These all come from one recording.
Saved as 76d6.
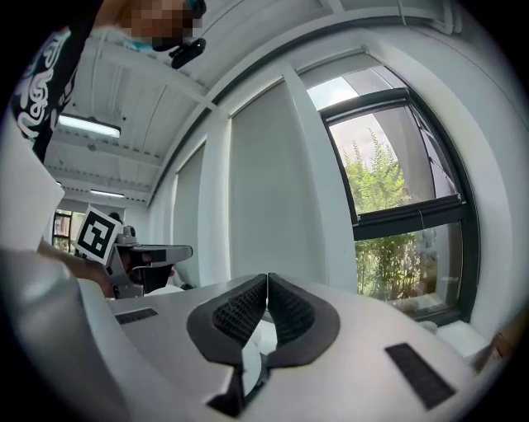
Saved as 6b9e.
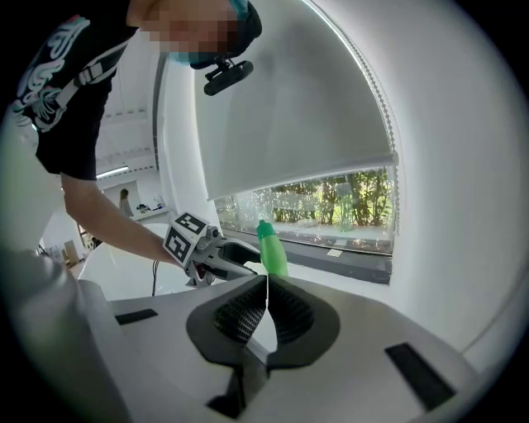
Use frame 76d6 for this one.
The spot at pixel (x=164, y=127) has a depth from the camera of 1.51 metres.
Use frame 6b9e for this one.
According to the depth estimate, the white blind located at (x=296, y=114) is 0.22 metres from the camera.
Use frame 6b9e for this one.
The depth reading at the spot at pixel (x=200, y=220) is 0.25 metres.
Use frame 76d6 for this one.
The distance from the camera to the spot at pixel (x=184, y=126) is 1.45 metres.
